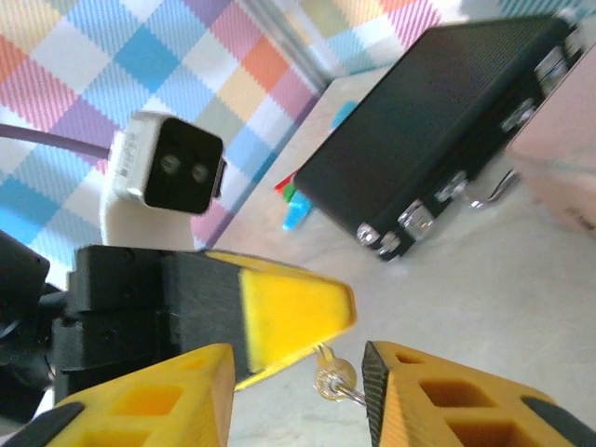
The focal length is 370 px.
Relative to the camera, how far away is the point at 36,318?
18.4cm

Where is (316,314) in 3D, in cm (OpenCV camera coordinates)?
(0.8, 3.1, 12.5)

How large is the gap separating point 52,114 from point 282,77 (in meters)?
0.46

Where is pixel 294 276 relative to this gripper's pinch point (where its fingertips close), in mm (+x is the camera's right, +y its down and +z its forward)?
(-1, -17, 37)

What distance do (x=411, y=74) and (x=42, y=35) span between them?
585 mm

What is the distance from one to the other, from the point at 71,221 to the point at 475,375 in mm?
734

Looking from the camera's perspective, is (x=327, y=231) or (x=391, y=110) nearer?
(x=391, y=110)

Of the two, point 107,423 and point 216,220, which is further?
point 216,220

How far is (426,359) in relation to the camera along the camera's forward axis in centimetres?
7.8

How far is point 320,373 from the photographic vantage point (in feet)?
0.43

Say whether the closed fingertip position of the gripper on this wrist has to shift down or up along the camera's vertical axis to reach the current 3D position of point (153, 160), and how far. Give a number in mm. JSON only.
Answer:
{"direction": "up", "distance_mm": 62}

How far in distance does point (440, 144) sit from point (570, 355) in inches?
8.02

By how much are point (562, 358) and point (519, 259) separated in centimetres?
8.5

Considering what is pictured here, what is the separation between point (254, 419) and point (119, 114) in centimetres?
57.0

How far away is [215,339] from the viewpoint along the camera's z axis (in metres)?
0.13

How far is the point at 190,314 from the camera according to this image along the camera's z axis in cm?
13.5

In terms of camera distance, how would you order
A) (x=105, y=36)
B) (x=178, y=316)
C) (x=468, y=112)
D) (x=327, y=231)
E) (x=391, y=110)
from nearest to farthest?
(x=178, y=316)
(x=468, y=112)
(x=391, y=110)
(x=327, y=231)
(x=105, y=36)

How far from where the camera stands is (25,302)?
0.17 m

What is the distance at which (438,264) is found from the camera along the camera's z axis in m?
0.36

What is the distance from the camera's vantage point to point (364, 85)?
2.286 feet

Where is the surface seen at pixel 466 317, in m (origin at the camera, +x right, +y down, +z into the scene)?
(0.146, 0.078, 0.309)

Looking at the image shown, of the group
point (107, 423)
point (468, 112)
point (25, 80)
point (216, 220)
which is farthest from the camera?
point (216, 220)

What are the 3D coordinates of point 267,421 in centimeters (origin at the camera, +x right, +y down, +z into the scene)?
(-2.8, 20.9, 38.7)

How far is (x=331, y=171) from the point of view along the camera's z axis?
457 mm

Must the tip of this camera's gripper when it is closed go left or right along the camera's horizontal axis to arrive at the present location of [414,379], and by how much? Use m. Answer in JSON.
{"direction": "right", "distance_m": 0.022}

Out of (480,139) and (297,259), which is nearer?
(480,139)

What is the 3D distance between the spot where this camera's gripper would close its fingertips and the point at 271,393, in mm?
350
